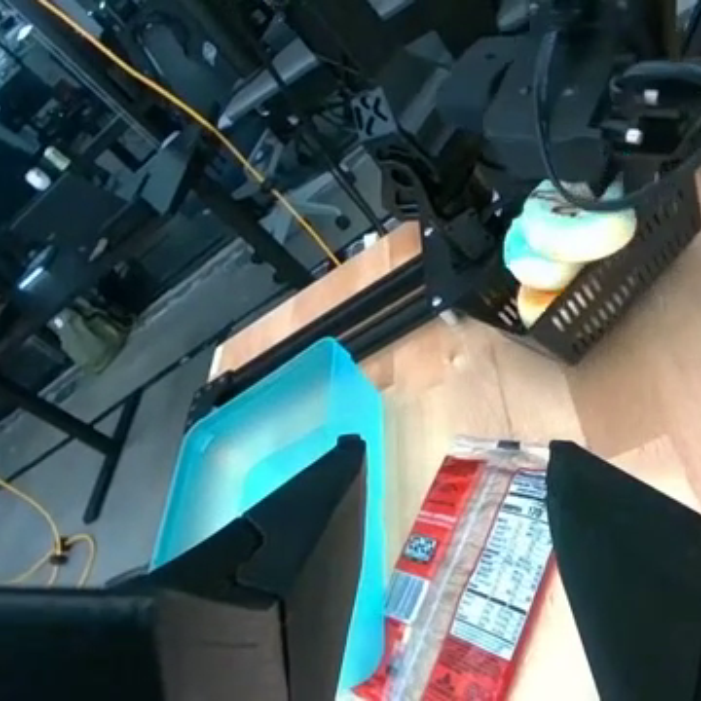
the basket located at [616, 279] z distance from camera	0.381 m.
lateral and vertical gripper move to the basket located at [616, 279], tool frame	Right by 0.123 m / down by 0.031 m.
